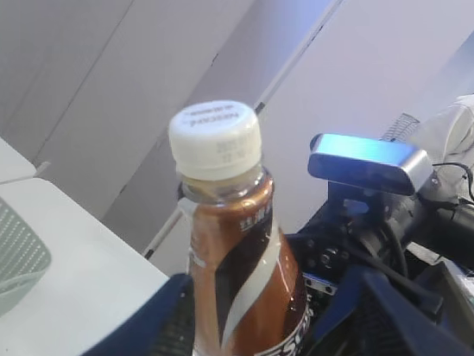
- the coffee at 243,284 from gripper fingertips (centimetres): 3
